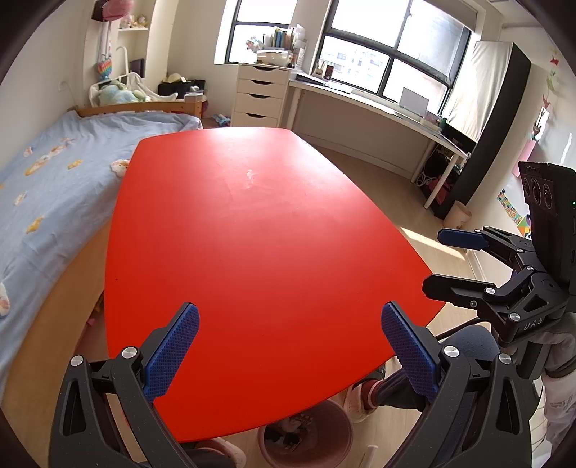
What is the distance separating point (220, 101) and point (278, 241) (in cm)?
206.6

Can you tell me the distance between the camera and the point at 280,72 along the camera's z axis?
108.7 centimetres

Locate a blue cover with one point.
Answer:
(47, 187)

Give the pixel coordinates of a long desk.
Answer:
(378, 104)

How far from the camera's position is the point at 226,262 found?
11.40 inches

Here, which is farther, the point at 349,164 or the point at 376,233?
the point at 349,164

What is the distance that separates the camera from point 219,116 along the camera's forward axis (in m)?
1.749

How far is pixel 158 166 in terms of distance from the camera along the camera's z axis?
1.372ft

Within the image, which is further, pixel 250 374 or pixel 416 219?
pixel 416 219

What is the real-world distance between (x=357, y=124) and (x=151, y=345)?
2110 millimetres

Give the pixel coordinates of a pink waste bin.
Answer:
[309, 439]

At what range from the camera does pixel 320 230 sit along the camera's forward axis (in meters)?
0.374

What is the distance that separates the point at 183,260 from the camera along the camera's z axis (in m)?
0.276

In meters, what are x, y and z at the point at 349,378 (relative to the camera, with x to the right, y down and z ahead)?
(0.066, 0.152, 0.211)

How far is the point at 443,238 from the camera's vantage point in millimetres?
198

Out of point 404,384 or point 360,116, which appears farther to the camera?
point 360,116

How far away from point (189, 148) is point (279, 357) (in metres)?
0.531

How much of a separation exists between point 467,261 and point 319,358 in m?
1.669

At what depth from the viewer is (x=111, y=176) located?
0.450 meters

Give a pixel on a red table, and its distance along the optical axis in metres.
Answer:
[259,223], 0.355 metres

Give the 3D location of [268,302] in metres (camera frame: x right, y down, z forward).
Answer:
(-0.028, 0.071, 0.263)
